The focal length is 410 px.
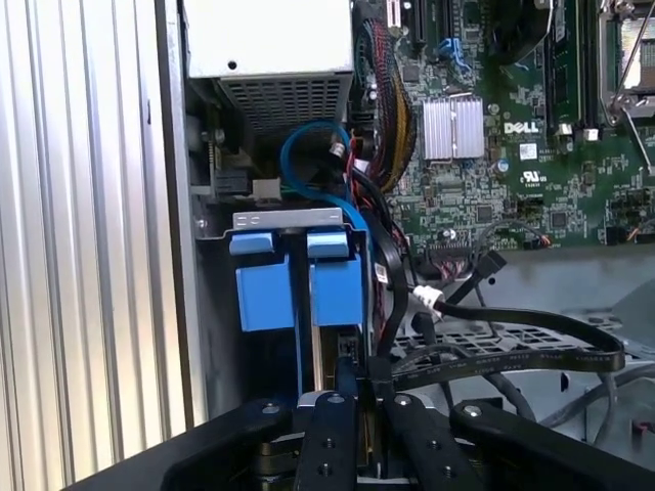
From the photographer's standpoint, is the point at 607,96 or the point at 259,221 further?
the point at 607,96

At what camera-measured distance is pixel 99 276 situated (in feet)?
1.030

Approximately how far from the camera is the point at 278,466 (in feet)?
0.334

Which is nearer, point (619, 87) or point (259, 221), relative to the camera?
point (259, 221)

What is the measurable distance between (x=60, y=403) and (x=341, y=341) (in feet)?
0.901

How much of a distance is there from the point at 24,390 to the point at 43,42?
0.270 m

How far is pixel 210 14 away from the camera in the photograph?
5.85 inches

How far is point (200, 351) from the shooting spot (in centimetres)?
15.3

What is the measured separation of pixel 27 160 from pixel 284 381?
0.259 meters

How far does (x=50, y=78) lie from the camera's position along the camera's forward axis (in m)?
0.307

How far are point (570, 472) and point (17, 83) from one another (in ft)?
1.319

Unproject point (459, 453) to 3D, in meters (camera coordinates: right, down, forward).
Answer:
(0.028, 0.044, 0.086)

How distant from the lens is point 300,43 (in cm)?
15.0

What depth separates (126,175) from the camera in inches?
12.32

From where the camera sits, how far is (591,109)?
29.2 cm

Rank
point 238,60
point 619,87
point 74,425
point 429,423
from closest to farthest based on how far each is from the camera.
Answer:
point 429,423, point 238,60, point 619,87, point 74,425

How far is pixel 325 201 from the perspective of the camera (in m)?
0.215

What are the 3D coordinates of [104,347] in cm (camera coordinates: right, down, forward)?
(-17.6, 7.7, 31.6)

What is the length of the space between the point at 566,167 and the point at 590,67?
0.074 metres

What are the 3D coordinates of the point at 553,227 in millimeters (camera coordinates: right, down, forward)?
(171, -17, 305)

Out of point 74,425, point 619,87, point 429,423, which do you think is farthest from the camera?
point 74,425

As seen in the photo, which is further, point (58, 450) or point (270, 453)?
point (58, 450)

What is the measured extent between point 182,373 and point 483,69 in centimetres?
28.5
